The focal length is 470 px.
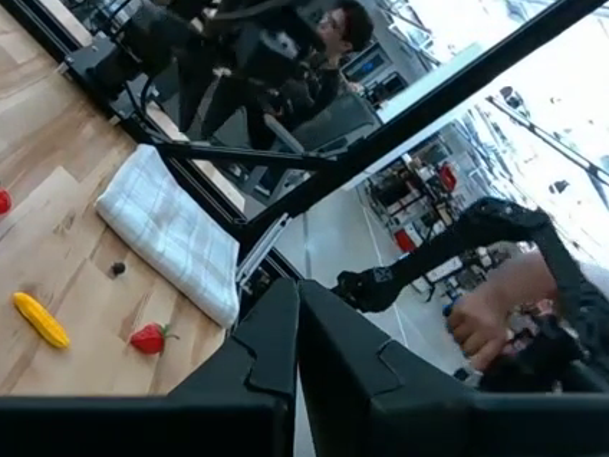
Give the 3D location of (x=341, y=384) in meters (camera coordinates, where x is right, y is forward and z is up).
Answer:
(0.005, 0.071, -0.024)

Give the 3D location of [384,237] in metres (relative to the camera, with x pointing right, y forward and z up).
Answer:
(0.858, 5.224, -0.101)

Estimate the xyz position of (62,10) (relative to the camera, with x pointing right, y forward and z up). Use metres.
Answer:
(-0.430, 0.780, 0.387)

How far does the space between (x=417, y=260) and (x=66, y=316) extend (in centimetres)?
60.3

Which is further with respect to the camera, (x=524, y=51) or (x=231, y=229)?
(x=231, y=229)

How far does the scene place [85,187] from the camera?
0.580 meters

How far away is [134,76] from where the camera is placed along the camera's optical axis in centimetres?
72.9

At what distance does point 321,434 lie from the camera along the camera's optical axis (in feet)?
0.274

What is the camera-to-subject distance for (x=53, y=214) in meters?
0.504

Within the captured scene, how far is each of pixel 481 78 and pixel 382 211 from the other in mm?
4448

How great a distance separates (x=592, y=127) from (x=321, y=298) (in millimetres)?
5056

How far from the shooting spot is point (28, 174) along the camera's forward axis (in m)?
0.503

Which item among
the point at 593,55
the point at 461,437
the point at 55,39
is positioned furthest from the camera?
the point at 593,55

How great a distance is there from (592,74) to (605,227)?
133.4cm

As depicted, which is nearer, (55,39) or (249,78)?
(249,78)

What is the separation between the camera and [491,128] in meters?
4.764

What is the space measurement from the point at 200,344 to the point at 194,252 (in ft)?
0.454

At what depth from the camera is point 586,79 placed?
4.237 meters

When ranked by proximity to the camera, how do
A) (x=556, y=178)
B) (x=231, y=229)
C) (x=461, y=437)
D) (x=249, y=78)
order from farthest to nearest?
(x=556, y=178) > (x=231, y=229) > (x=249, y=78) > (x=461, y=437)

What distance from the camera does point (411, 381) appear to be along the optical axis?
0.063 m

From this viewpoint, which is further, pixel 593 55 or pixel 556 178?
pixel 556 178

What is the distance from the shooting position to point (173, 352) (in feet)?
1.794

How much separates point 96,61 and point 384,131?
49.1 cm
